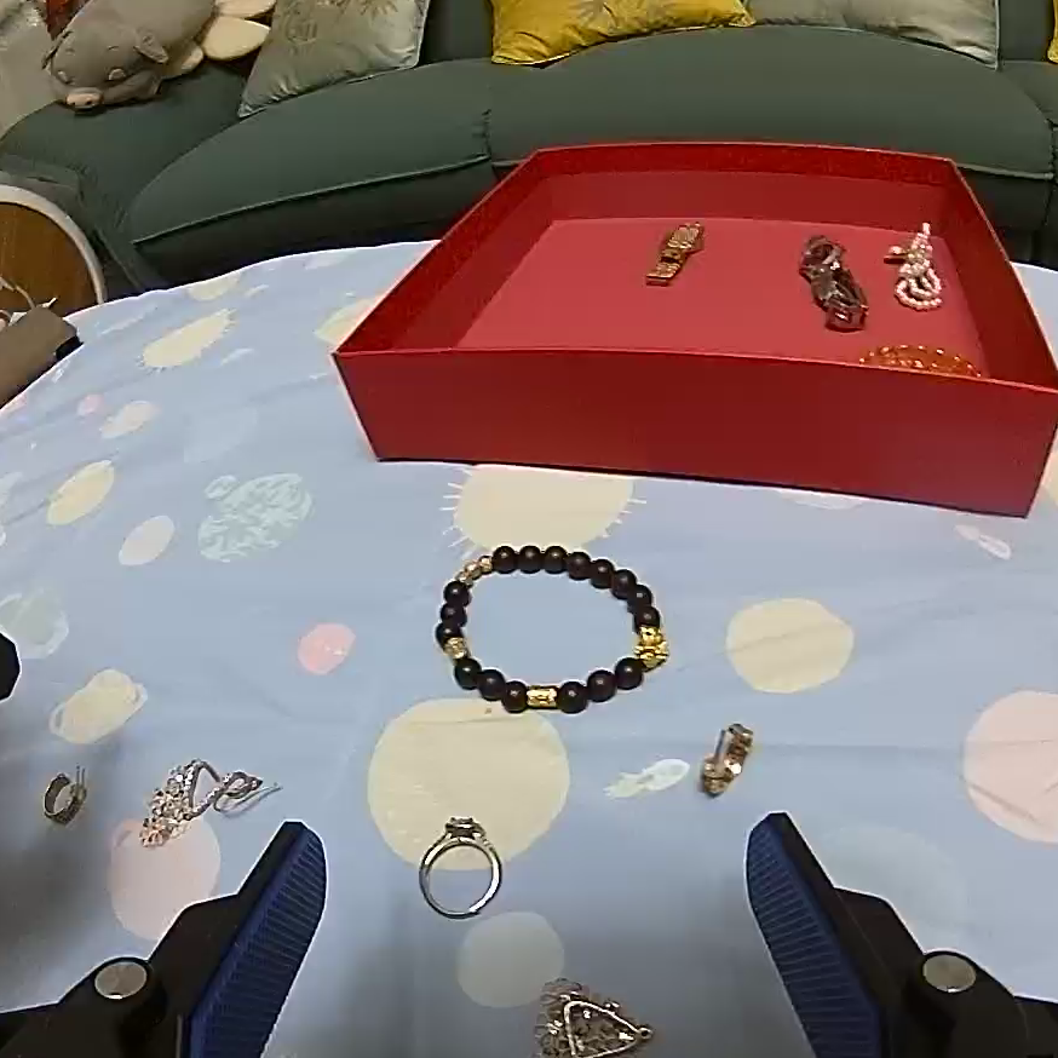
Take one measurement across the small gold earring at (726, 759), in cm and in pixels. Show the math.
Real size ≈ 1.9 cm
Edges: (706, 793), (747, 727)
Size in the image = √((747 − 706)² + (793 − 727)²) = 78 px
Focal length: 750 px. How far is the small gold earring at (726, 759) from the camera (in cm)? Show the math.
Distance = focal length × real size ÷ size in the image = 750 × 1.9 ÷ 78 = 18.3 cm
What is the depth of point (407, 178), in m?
0.856
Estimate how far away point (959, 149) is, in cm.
60.3
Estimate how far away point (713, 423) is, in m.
0.217
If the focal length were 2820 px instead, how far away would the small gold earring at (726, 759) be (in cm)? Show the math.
Distance = focal length × real size ÷ size in the image = 2820 × 1.9 ÷ 78 = 68.7 cm
